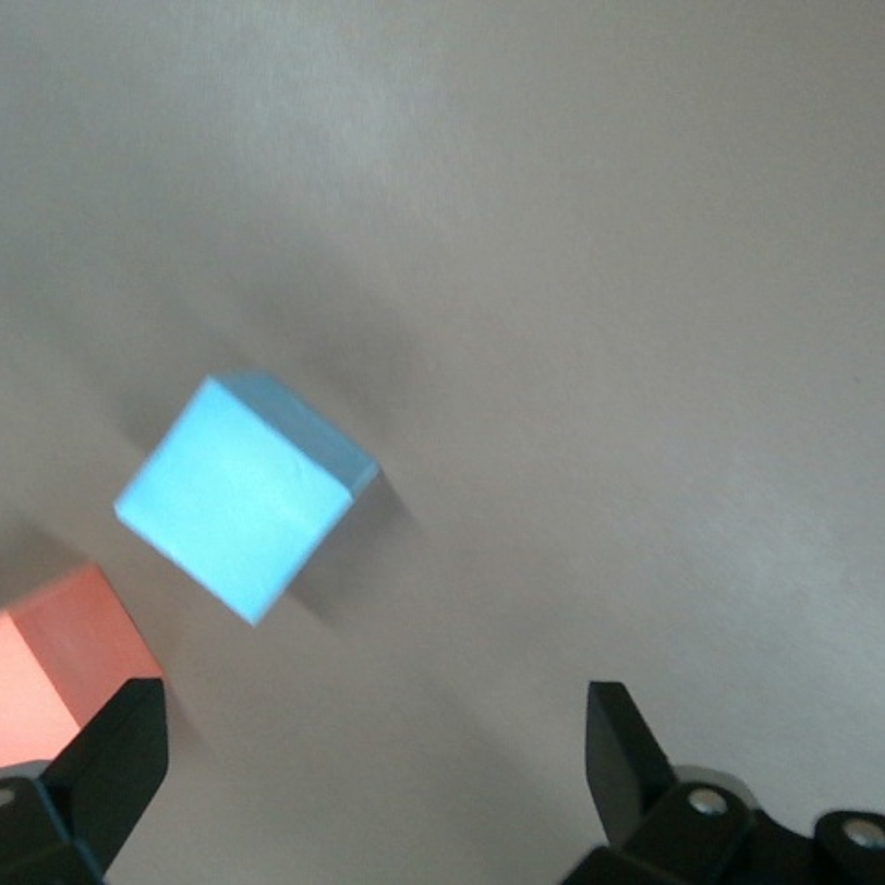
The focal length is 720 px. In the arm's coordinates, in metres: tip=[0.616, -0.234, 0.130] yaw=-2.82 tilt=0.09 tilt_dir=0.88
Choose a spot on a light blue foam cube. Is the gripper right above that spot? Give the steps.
Light blue foam cube: at (246, 493)
Spot straight below the gripper: (420, 554)
Offset right in the image ≈ -0.053 m
Offset up in the image ≈ 0.039 m
Image right, in the arm's axes = (cos(yaw), sin(yaw)) = (cos(-2.82), sin(-2.82)) = (-0.949, -0.316)
Image up, in the arm's axes = (-sin(yaw), cos(yaw)) = (0.316, -0.949)
Move = offset right × image right + offset up × image up = -0.053 × (-0.949, -0.316) + 0.039 × (0.316, -0.949) = (0.063, -0.020) m
Goal = tip + move = (0.616, -0.234) + (0.063, -0.020) = (0.679, -0.254) m
Distance to move = √(0.063² + (-0.020)²) = 0.066 m
Lined up (within 0.02 m)? 0.066 ≥ 0.02, so no
